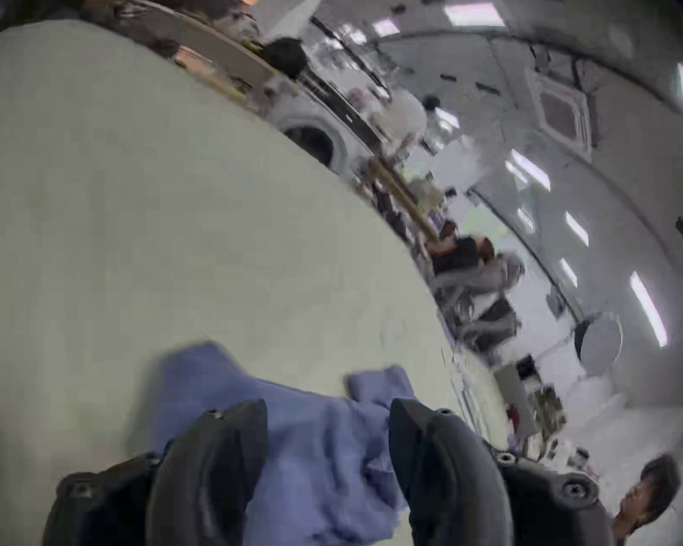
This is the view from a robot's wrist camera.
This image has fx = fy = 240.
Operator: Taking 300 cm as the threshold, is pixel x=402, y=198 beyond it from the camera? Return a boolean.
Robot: False
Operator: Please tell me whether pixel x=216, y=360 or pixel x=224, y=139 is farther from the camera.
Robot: pixel x=224, y=139
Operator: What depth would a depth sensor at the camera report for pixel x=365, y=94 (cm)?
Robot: 121
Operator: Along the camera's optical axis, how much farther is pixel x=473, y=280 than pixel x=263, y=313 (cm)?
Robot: 129
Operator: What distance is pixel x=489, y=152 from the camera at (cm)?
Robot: 556
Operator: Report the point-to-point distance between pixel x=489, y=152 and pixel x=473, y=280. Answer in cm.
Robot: 623
